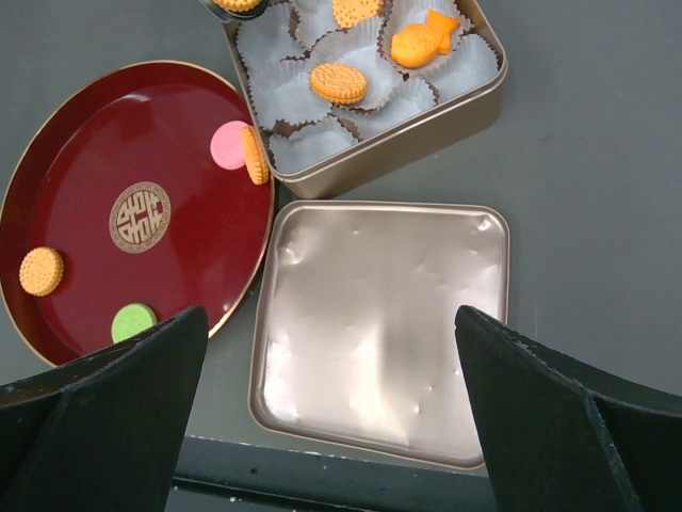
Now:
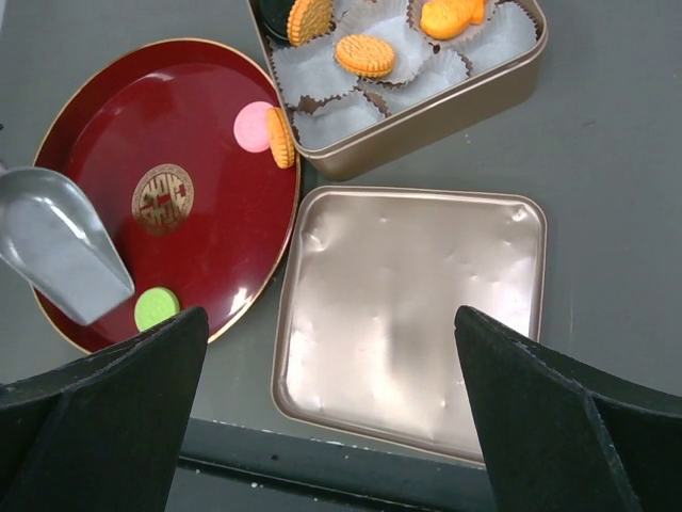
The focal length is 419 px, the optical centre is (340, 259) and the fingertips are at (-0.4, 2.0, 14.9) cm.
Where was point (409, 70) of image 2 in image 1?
[381, 97]
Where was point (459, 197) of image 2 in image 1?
[427, 209]
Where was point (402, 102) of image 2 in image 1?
[374, 127]
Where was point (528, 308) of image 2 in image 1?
[495, 313]
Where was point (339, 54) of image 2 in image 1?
[313, 82]
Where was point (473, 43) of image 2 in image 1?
[440, 71]
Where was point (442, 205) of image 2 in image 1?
[411, 216]
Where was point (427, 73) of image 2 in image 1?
[398, 99]
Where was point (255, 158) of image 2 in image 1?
[231, 175]
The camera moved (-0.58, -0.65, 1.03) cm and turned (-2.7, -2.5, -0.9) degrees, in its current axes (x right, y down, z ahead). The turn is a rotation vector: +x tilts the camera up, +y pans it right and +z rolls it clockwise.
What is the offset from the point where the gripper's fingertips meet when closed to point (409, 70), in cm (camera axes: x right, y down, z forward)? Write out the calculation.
Match in image 1: (381, 97)
Lens distortion: small
With the camera's turn undone = (381, 97) rotated by (2.7, 2.5, 0.9) degrees = (403, 74)
Parallax in x = 403 - 409 = -6 px, too small to triangulate
Depth by eye ≈ 32.0 cm
Right of the camera = (x - centre x) · depth / focal length = (409 - 340) · 32.0 / 419 = 5.3 cm
Down from the camera = (y - centre y) · depth / focal length = (70 - 259) · 32.0 / 419 = -14.4 cm
From the fingertips = (right, down, depth) - fingertips = (5.3, -14.4, 32.0) - (-0.4, 2.0, 14.9) = (5.7, -16.4, 17.1) cm
If I closed now, would that point be between the fingertips? no
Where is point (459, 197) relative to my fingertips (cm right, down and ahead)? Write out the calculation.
Match in image 1: (427, 209)
Lens distortion: small, but the parallax is too slight for a reliable depth
Depth by eye ≈ 31.2 cm
Right of the camera = (x - centre x) · depth / focal length = (459 - 340) · 31.2 / 419 = 8.9 cm
Down from the camera = (y - centre y) · depth / focal length = (197 - 259) · 31.2 / 419 = -4.6 cm
From the fingertips = (right, down, depth) - fingertips = (8.9, -4.6, 31.2) - (-0.4, 2.0, 14.9) = (9.3, -6.6, 16.3) cm
If I closed now, would that point be between the fingertips? no
